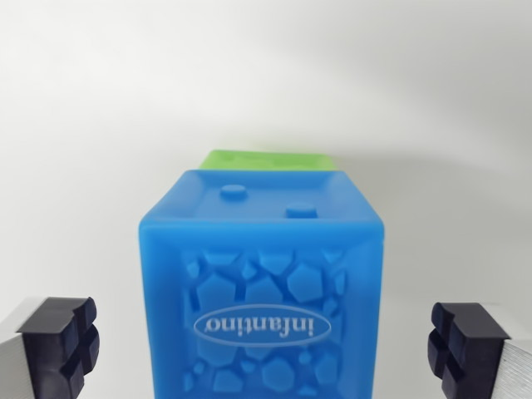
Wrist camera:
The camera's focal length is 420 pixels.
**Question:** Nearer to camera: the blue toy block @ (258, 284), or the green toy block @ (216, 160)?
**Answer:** the blue toy block

